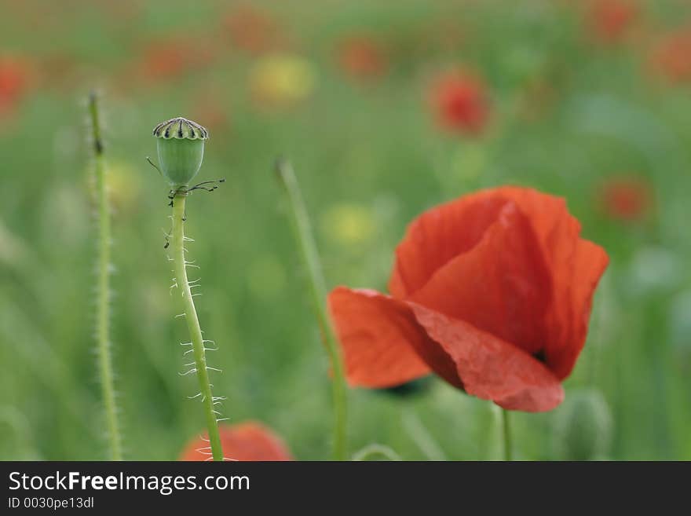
The camera sees the spot at column 557, row 243 at a depth of 0.302 m.
The distance from the camera to the red poppy flower at pixel column 479, row 300 is 0.307 m.
From the look of it, the spot at column 543, row 311 is 0.308 m from the camera.
From the lens, the poppy petal at pixel column 564, row 272 is about 0.299 m away.
The spot at column 469, row 291 appears at a camera distance of 0.304 m.
The estimated depth of the spot at column 514, row 400 from the camera is 0.281 m.
